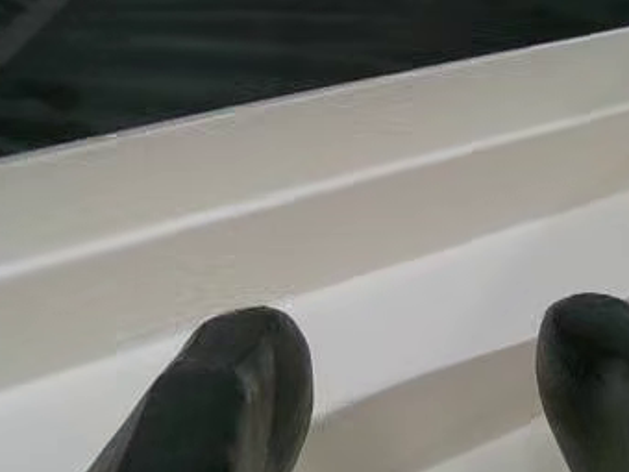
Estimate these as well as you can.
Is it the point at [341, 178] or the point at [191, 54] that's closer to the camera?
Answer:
the point at [341, 178]
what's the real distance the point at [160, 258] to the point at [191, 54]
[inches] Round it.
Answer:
9 inches
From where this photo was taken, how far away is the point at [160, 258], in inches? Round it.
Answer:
7 inches
